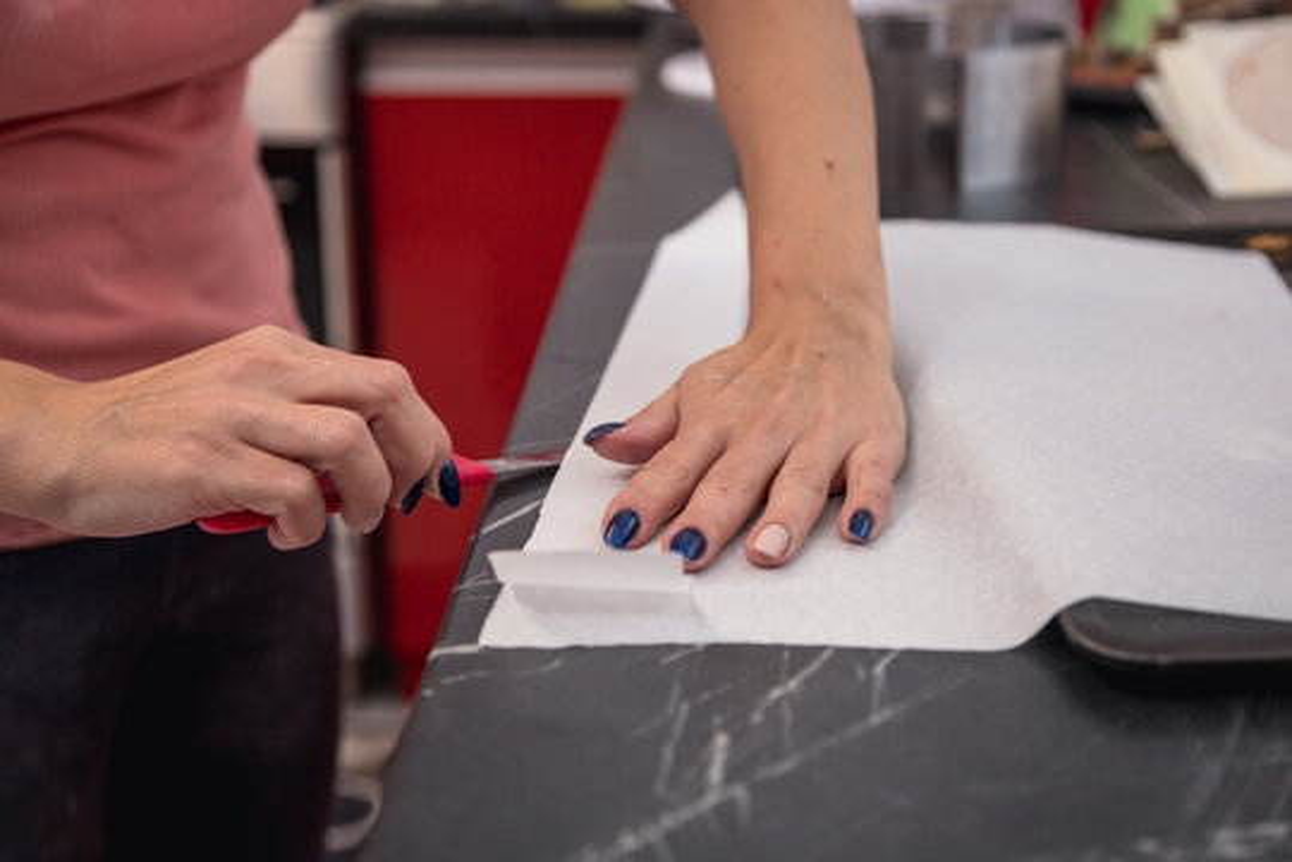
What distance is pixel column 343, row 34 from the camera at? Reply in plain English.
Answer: Its depth is about 224.8 centimetres.
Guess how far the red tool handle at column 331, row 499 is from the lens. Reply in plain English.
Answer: Estimated at 92.5 centimetres.
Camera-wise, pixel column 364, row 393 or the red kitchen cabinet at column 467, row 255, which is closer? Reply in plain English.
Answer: It's pixel column 364, row 393.
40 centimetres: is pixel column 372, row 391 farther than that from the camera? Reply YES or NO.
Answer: YES
